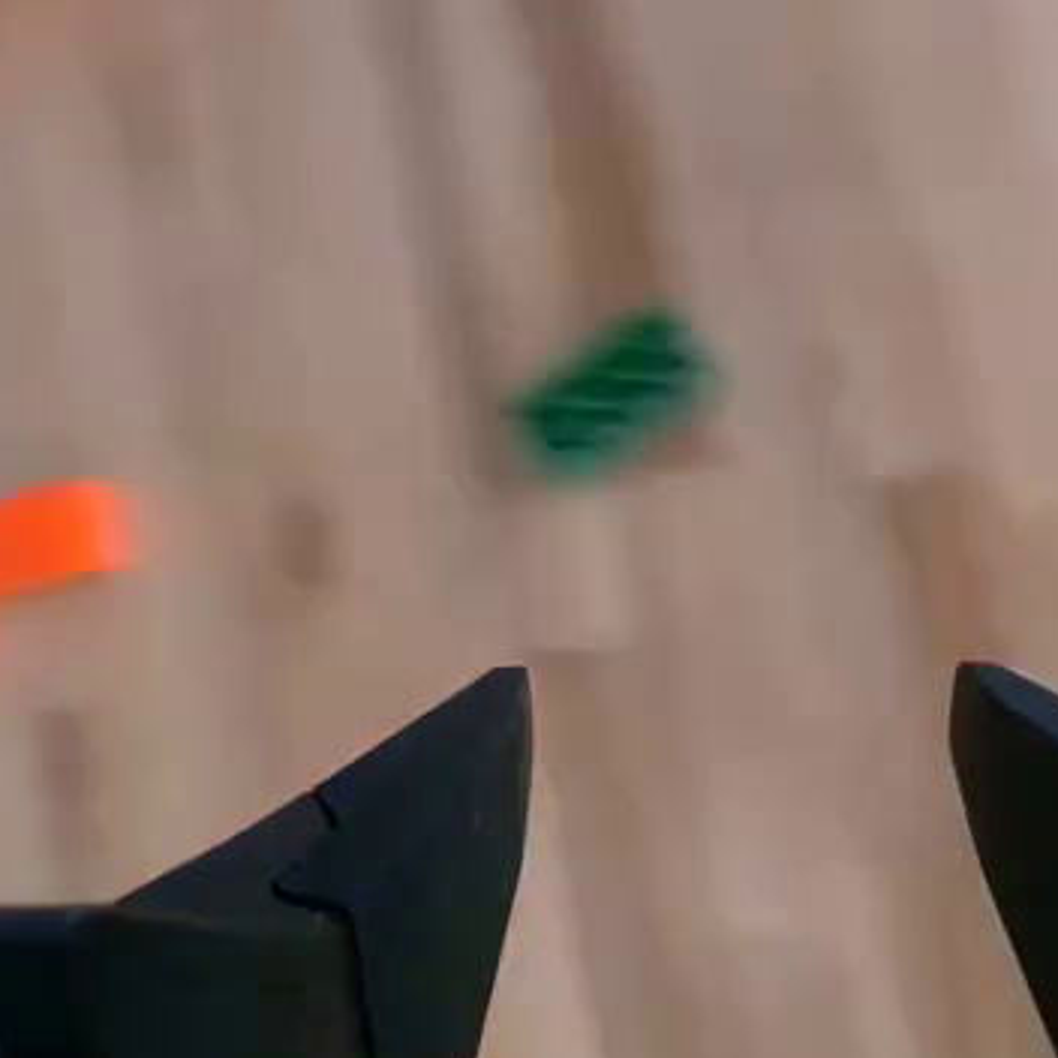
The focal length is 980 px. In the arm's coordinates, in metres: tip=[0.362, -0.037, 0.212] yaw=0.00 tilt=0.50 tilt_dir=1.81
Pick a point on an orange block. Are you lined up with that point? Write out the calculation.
Orange block: at (46, 536)
Spot straight below the gripper: (778, 678)
Offset right in the picture ~ -0.250 m
Offset up in the picture ~ 0.047 m
Picture right, in the arm's axes = (cos(yaw), sin(yaw)) = (cos(0.00), sin(0.00)) = (1.000, 0.000)
Picture up, in the arm's axes = (-sin(yaw), cos(yaw)) = (0.000, 1.000)
Move = offset right * picture right + offset up * picture up = -0.250 * (1.000, 0.000) + 0.047 * (0.000, 1.000) = (-0.250, 0.047) m
Goal = tip + move = (0.362, -0.037) + (-0.250, 0.047) = (0.112, 0.010) m
Distance to move = sqrt((-0.250)**2 + 0.047**2) = 0.254 m
Lined up (within 0.02 m)? 0.254 >= 0.02, so no
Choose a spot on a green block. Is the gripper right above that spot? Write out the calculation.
Green block: at (614, 401)
Spot straight below the gripper: (778, 678)
Offset right in the picture ~ -0.051 m
Offset up in the picture ~ 0.090 m
Picture right, in the arm's axes = (cos(yaw), sin(yaw)) = (cos(0.00), sin(0.00)) = (1.000, 0.000)
Picture up, in the arm's axes = (-sin(yaw), cos(yaw)) = (0.000, 1.000)
Move = offset right * picture right + offset up * picture up = -0.051 * (1.000, 0.000) + 0.090 * (0.000, 1.000) = (-0.051, 0.090) m
Goal = tip + move = (0.362, -0.037) + (-0.051, 0.090) = (0.311, 0.053) m
Distance to move = sqrt((-0.051)**2 + 0.090**2) = 0.103 m
Lined up (within 0.02 m)? 0.103 >= 0.02, so no
